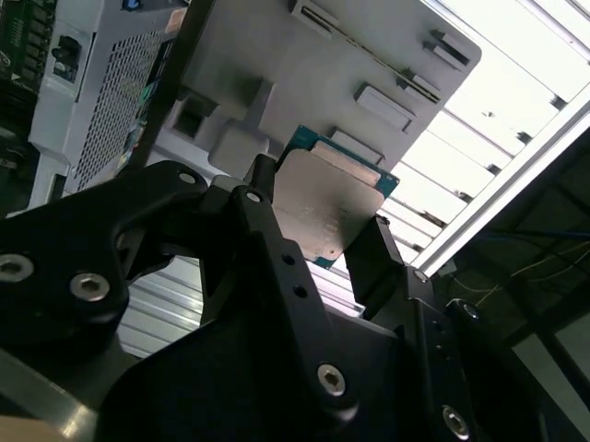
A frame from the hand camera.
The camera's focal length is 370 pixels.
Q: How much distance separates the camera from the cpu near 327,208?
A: 0.143 meters
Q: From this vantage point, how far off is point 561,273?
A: 1.466 meters
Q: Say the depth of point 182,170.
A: 0.105 meters
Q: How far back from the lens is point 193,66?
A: 0.318 meters
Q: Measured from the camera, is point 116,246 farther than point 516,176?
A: no
